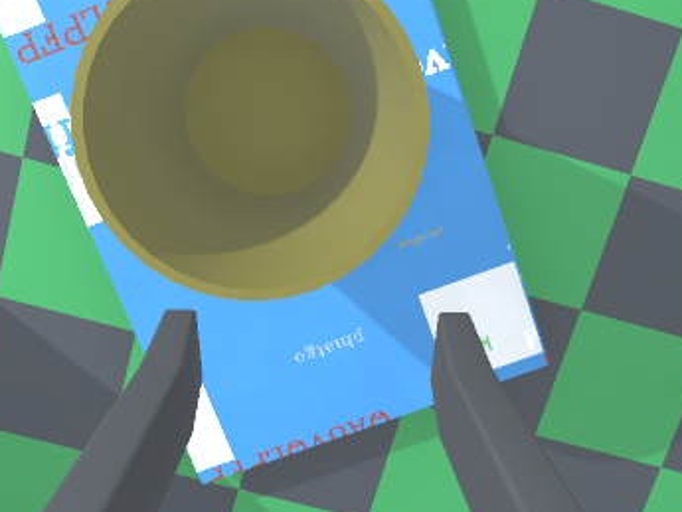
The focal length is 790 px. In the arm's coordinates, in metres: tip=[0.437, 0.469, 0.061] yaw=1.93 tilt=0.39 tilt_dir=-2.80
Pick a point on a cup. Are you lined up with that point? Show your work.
Cup: pixel (250, 119)
Spot straight below the gripper: (316, 288)
Gap right in the image ≈ -0.022 m
Gap up in the image ≈ 0.037 m
Image right, in the arm's axes = (cos(yaw), sin(yaw)) = (cos(1.93), sin(1.93)) = (-0.352, 0.936)
Image up, in the arm's axes = (-sin(yaw), cos(yaw)) = (-0.936, -0.352)
Move = gap right × image right + gap up × image up = -0.022 × (-0.352, 0.936) + 0.037 × (-0.936, -0.352) = (-0.027, -0.034) m
Target = tip + move = (0.437, 0.469) + (-0.027, -0.034) = (0.410, 0.435) m
Distance to move = √((-0.027)² + (-0.034)²) = 0.043 m
Lined up (within 0.02 m)? 0.043 ≥ 0.02, so no
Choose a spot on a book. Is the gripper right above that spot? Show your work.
Book: pixel (356, 321)
Spot straight below the gripper: (316, 288)
Gap right in the image ≈ 0.015 m
Gap up in the image ≈ -0.033 m
Image right, in the arm's axes = (cos(yaw), sin(yaw)) = (cos(1.93), sin(1.93)) = (-0.352, 0.936)
Image up, in the arm's axes = (-sin(yaw), cos(yaw)) = (-0.936, -0.352)
Move = gap right × image right + gap up × image up = 0.015 × (-0.352, 0.936) + (-0.033) × (-0.936, -0.352) = (0.026, 0.026) m
Target = tip + move = (0.437, 0.469) + (0.026, 0.026) = (0.463, 0.495) m
Distance to move = √(0.026² + 0.026²) = 0.037 m
Lined up (within 0.02 m)? 0.037 ≥ 0.02, so no
